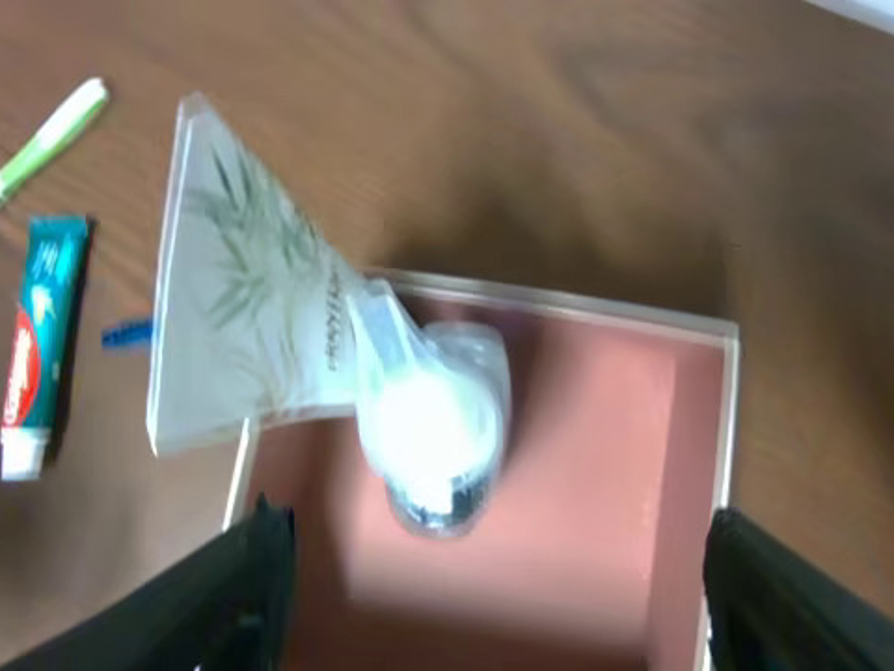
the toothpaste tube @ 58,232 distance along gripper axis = 26.2 cm
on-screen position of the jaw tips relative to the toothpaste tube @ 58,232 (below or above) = below
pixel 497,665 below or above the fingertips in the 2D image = below
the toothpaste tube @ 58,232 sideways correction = left by 25.3 cm
